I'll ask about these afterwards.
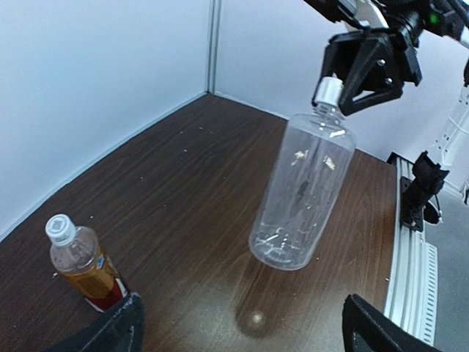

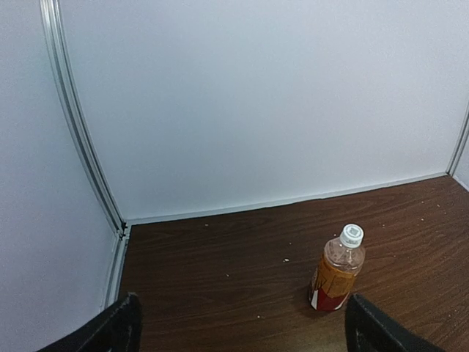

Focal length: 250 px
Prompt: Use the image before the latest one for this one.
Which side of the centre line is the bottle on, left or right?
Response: right

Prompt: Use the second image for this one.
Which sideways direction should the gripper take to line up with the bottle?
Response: right

